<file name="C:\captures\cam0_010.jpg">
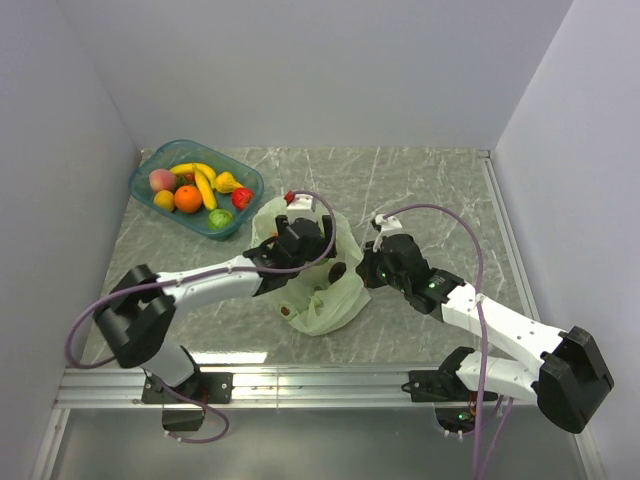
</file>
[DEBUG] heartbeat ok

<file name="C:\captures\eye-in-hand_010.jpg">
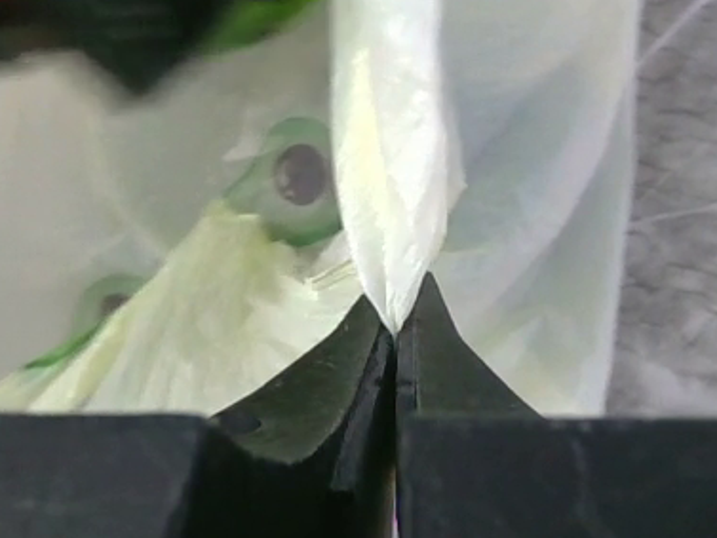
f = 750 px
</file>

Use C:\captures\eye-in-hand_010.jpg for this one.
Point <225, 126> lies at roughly 27 centimetres from the camera.
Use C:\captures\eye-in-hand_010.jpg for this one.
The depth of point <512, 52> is 23 centimetres.
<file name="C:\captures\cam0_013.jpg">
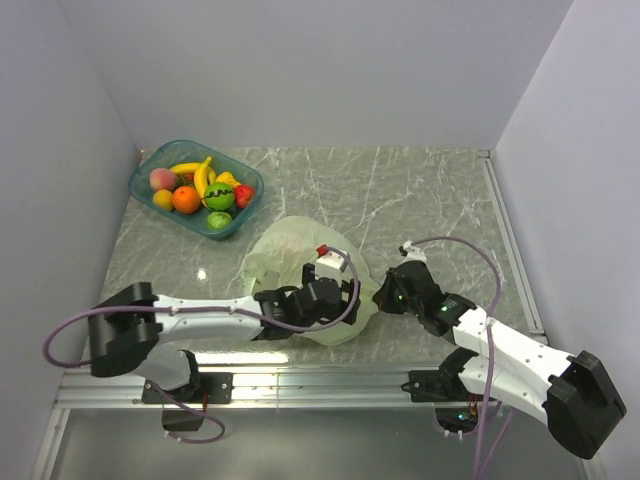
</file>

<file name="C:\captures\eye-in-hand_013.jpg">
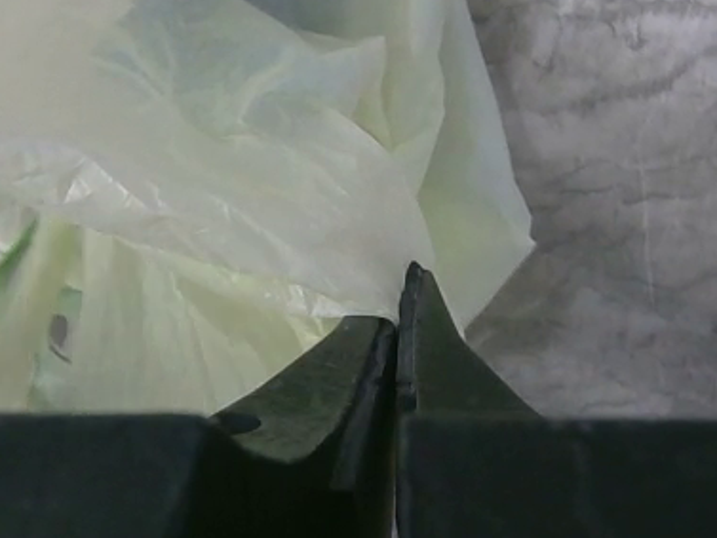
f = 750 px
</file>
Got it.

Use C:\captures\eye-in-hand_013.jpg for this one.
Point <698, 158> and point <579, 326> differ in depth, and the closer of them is point <698, 158>.
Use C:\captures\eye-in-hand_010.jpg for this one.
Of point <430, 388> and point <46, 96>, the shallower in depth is point <430, 388>.
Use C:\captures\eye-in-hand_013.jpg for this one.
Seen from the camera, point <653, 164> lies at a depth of 16 centimetres.
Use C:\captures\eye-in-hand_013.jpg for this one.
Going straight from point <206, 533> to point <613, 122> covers 15 centimetres.
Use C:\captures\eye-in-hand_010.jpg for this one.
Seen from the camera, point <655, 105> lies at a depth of 23 centimetres.
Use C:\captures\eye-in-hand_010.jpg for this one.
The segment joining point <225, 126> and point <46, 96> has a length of 7 centimetres.
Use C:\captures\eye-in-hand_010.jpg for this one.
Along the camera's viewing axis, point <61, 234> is 29 centimetres out.
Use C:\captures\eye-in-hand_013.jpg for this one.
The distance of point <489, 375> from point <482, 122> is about 10 centimetres.
